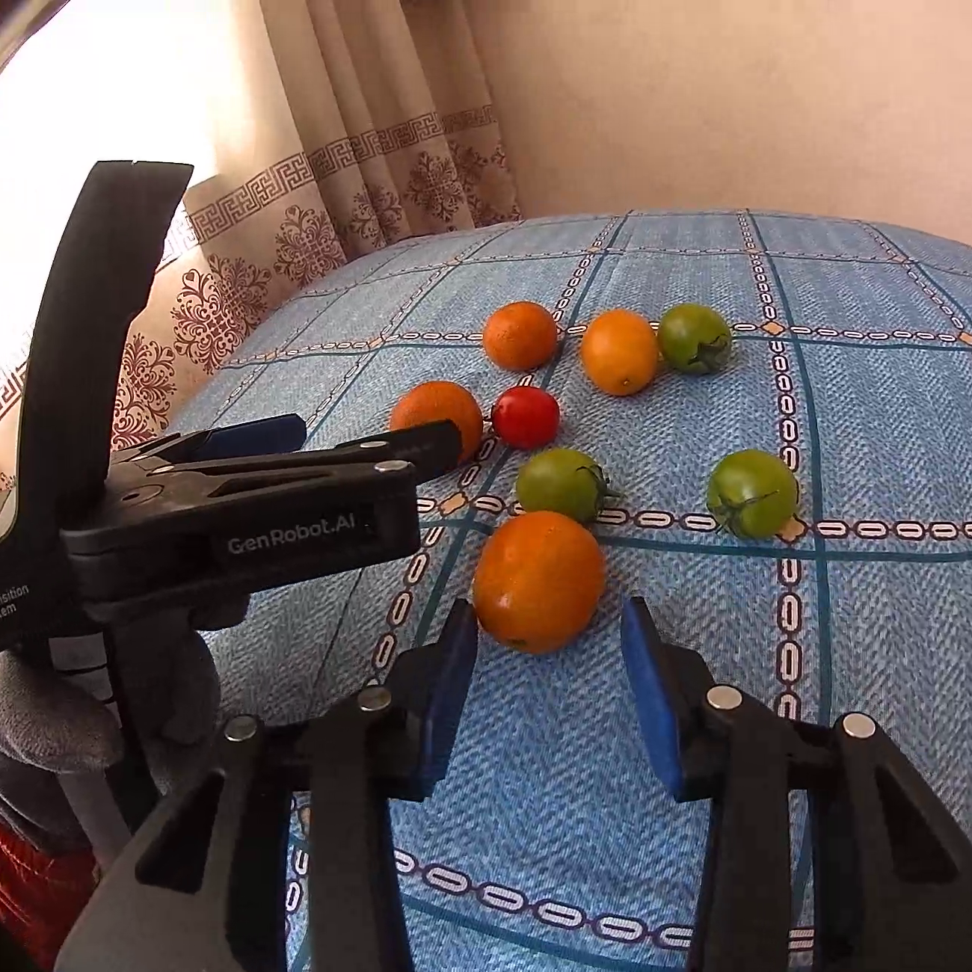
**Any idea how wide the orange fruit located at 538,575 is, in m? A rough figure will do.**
I'd estimate 0.03 m.

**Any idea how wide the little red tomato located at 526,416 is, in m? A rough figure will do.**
I'd estimate 0.03 m.

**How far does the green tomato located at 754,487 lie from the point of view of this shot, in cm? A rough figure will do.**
I'd estimate 13 cm.

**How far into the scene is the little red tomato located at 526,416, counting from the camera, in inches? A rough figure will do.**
Estimated at 7 in.

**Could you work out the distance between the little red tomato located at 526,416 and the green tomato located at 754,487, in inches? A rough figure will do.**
The distance is about 4 in.

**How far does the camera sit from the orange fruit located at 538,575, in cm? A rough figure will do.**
Its depth is about 12 cm.

